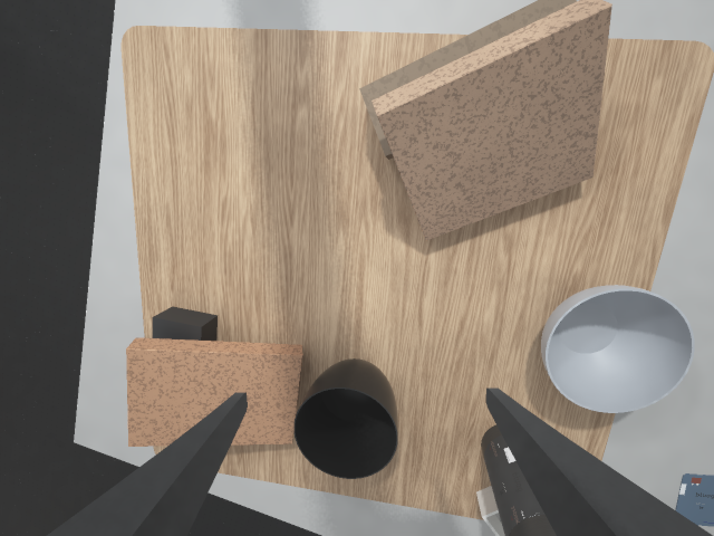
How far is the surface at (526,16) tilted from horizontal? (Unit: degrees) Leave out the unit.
0
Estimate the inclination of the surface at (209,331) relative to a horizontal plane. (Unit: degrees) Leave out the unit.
90
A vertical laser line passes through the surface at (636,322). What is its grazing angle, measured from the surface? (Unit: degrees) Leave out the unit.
44
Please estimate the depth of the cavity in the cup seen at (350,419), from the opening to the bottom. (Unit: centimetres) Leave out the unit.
5.8
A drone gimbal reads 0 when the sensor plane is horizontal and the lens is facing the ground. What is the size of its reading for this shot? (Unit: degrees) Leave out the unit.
16
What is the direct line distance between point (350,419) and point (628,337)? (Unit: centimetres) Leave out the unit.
24.7
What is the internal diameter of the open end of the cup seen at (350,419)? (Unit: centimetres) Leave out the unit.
8.0
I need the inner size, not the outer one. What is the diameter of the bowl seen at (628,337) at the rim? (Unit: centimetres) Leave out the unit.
9.2
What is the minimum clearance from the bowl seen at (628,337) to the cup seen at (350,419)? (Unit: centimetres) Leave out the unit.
11.8
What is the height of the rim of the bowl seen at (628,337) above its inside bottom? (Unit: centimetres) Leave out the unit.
4.4
